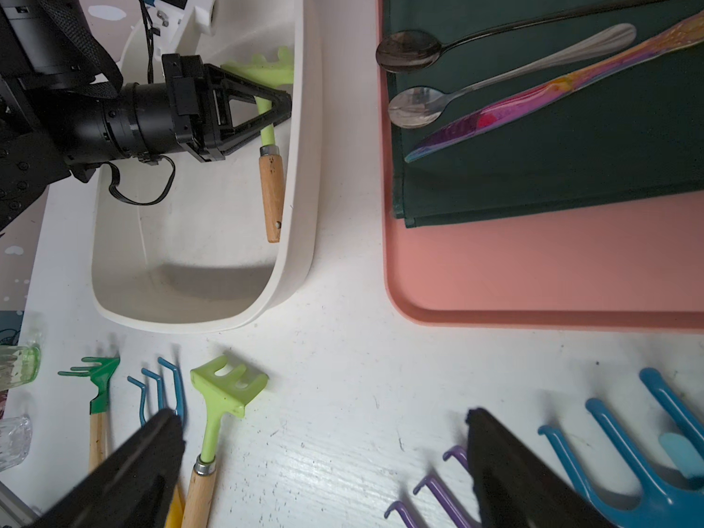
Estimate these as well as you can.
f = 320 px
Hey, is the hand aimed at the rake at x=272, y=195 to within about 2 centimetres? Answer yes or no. no
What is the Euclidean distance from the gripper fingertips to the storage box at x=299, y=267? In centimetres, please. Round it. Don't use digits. eighteen centimetres
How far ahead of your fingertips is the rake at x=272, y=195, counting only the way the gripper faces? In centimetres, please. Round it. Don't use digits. twenty-two centimetres
